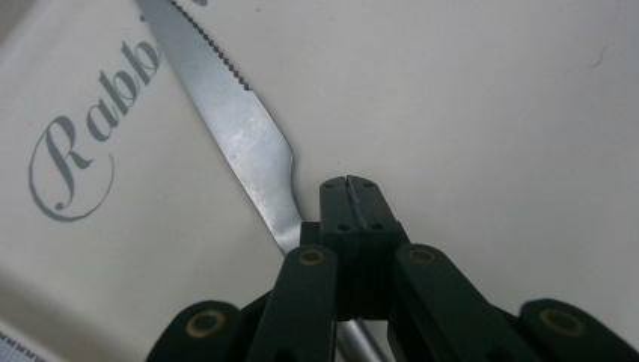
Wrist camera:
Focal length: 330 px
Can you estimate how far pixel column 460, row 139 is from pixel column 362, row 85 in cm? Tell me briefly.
Estimated: 4.1 cm.
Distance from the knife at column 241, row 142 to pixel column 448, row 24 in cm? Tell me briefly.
Just about 9.0 cm.
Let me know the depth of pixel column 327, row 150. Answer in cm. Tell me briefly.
Estimated at 11.7 cm.
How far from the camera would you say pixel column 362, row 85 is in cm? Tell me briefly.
Maybe 12.0 cm.
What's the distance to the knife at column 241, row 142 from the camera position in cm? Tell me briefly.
11.6 cm or so.
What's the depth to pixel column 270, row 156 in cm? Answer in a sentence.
That's 11.5 cm.
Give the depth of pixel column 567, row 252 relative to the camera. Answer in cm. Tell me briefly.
Looks like 11.3 cm.
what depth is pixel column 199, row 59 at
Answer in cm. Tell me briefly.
12.0 cm from the camera.
